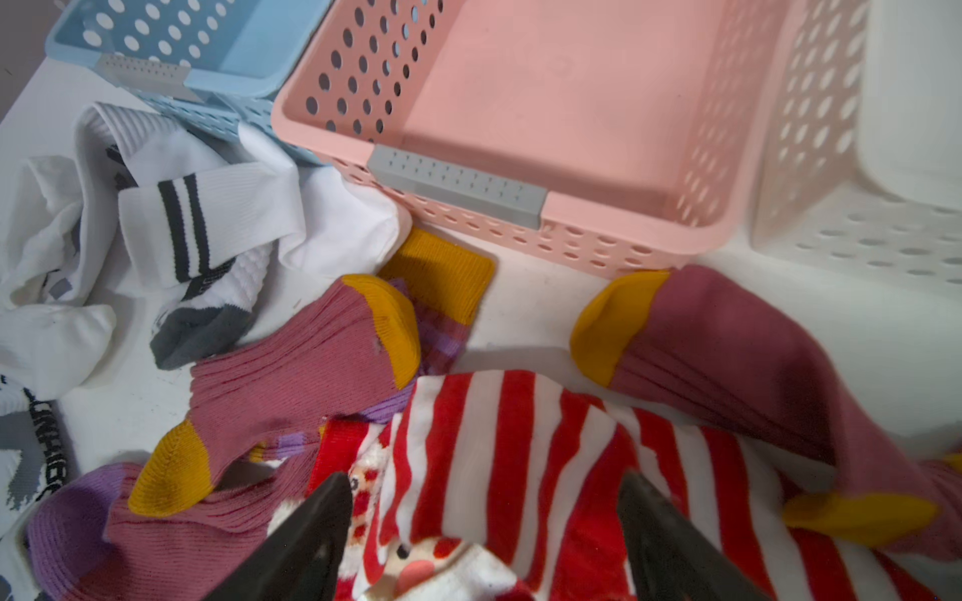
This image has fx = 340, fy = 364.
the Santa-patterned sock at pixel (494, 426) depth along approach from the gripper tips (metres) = 0.04
